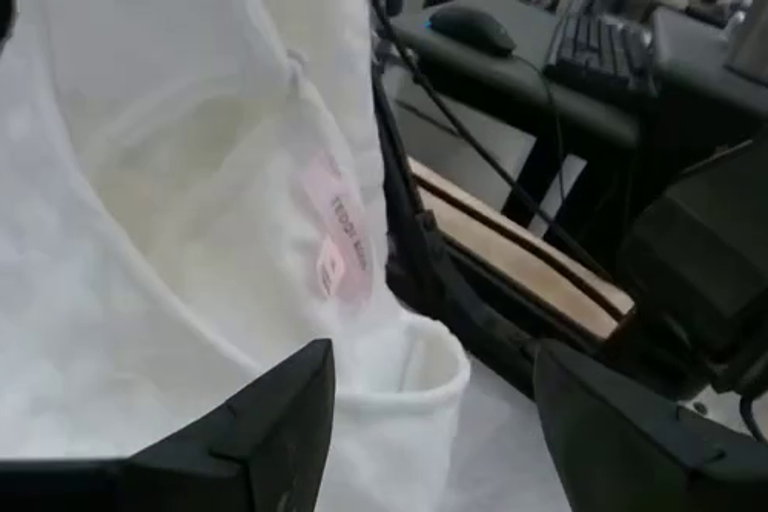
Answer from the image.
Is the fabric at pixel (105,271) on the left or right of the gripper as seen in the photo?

Should be left.

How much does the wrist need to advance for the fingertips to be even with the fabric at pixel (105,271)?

0.037 meters in the pointing direction.

